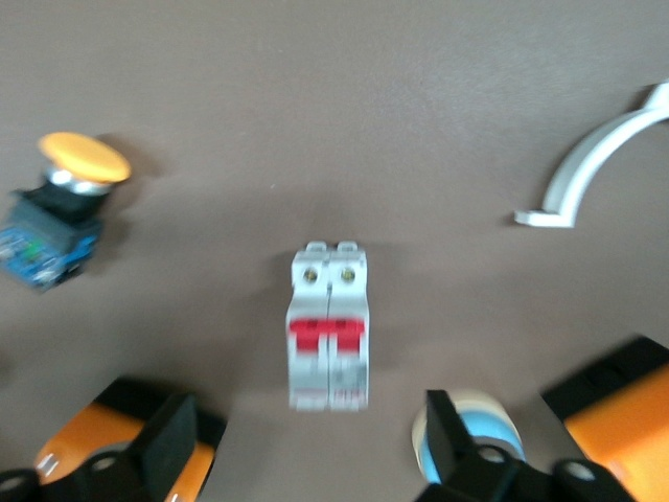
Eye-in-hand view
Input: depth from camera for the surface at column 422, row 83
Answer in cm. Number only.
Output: 20.9
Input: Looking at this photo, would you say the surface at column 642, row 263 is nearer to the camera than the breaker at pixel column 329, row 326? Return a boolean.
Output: False
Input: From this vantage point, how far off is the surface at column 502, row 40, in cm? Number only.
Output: 20.4
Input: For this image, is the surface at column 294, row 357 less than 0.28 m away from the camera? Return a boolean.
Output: True
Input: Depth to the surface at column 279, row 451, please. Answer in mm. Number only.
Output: 261
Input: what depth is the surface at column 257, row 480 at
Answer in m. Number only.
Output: 0.267
